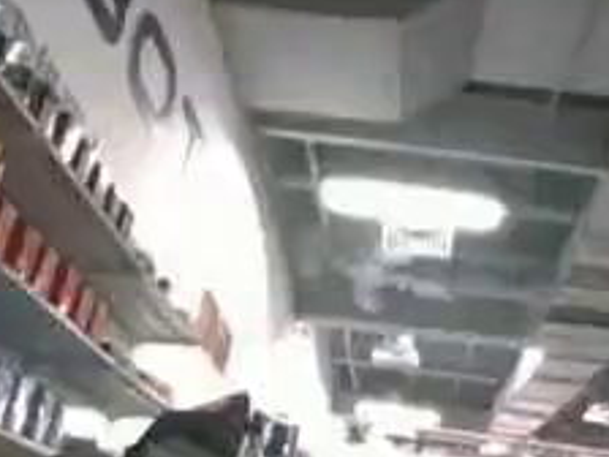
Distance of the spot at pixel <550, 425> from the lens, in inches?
Around 169.2 inches.

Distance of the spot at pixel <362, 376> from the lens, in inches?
Around 174.9 inches.

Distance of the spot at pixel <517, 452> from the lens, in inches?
Around 168.5 inches.

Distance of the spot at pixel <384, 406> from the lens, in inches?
Around 173.6 inches.

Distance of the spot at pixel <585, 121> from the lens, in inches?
Around 110.7 inches.

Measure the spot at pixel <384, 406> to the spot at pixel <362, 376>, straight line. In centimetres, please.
It comes to 17.9 centimetres.

